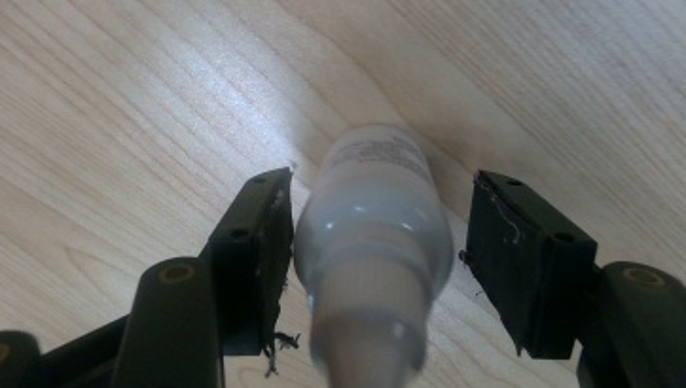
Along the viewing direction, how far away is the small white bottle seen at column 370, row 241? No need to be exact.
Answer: 0.07 m
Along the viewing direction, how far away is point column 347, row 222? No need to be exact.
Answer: 0.07 m
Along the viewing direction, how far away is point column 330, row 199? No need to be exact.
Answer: 0.08 m
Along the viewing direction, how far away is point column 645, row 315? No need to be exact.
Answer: 0.06 m
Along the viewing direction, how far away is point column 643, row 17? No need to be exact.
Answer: 0.10 m
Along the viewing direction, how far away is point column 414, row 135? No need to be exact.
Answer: 0.12 m
